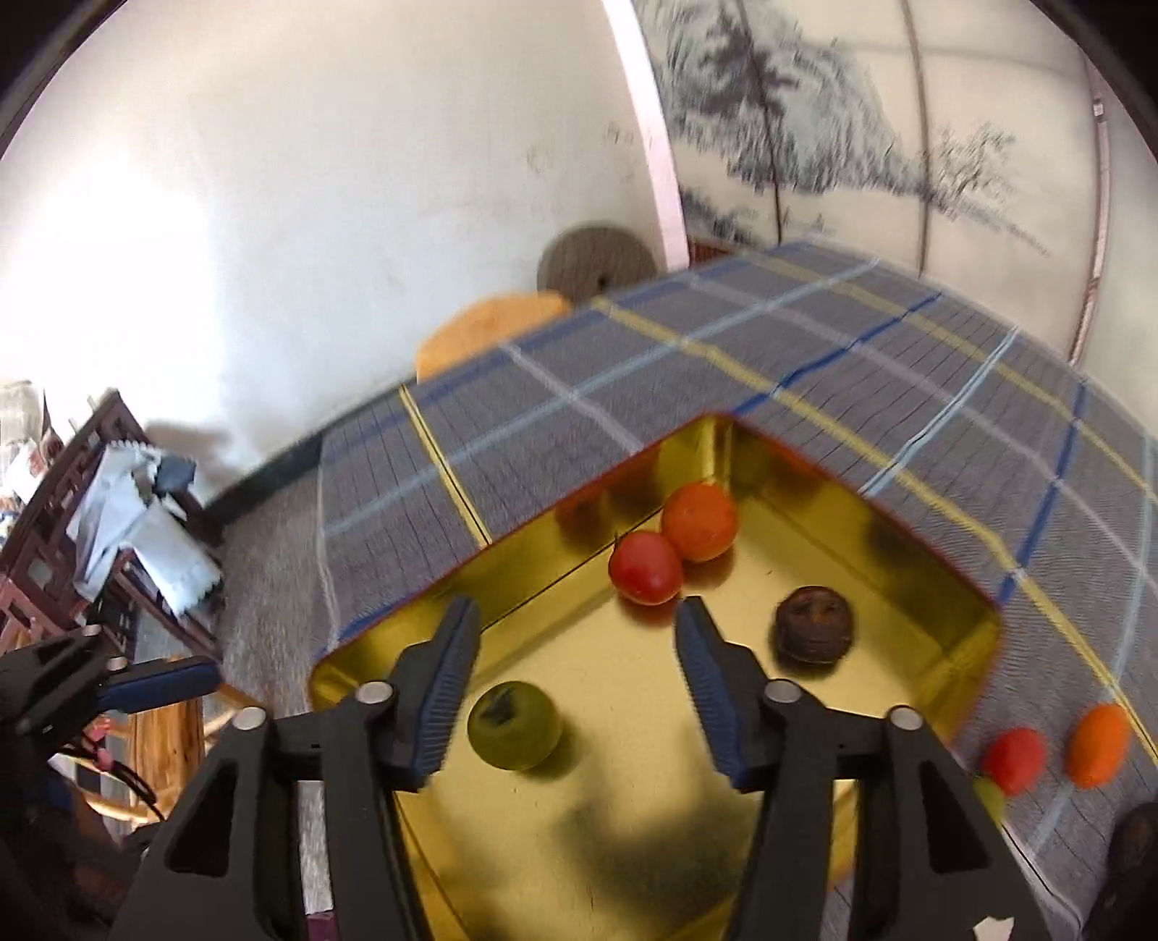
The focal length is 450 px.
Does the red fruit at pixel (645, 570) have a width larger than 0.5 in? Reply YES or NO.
YES

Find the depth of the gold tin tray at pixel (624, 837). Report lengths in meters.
0.132 m

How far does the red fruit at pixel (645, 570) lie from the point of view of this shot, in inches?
7.3 in

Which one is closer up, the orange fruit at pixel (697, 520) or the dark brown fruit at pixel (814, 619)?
the dark brown fruit

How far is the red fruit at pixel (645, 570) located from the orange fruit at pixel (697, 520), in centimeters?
3.3 cm

